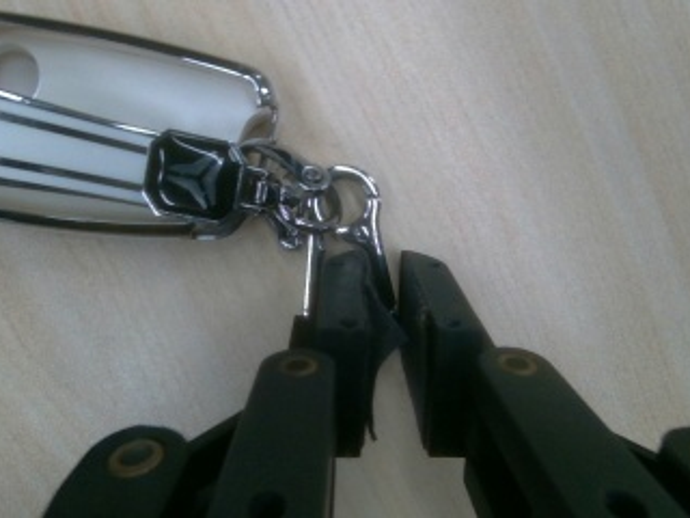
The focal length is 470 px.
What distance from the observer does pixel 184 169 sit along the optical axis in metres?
0.09

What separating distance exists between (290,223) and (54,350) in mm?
66

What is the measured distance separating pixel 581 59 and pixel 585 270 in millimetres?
50

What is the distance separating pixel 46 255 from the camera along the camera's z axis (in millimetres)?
109

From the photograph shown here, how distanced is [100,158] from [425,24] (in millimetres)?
75

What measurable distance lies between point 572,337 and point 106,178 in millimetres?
112

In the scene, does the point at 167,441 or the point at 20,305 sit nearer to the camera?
the point at 167,441

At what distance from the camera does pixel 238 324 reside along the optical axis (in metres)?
0.11

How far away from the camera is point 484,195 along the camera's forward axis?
0.11 metres

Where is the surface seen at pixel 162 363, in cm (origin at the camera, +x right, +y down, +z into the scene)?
(-4.5, 2.6, 11.4)

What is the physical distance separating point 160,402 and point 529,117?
0.11 meters

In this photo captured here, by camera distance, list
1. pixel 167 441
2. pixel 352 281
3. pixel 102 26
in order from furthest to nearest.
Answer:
pixel 102 26 > pixel 352 281 > pixel 167 441

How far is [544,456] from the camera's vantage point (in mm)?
50

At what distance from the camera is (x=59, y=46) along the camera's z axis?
99 mm

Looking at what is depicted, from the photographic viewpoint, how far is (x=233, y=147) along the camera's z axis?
92 mm

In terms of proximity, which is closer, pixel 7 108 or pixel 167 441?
pixel 167 441

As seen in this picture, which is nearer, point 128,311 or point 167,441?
point 167,441

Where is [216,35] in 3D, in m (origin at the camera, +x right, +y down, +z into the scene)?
(-0.029, -0.050, 0.104)

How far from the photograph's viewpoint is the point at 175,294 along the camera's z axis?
0.11 metres

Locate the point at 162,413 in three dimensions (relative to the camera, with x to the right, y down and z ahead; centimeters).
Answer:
(-4.5, 3.8, 11.5)

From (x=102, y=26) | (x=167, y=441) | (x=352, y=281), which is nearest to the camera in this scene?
(x=167, y=441)

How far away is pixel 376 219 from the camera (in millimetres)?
109

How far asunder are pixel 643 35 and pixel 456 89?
1.77 inches
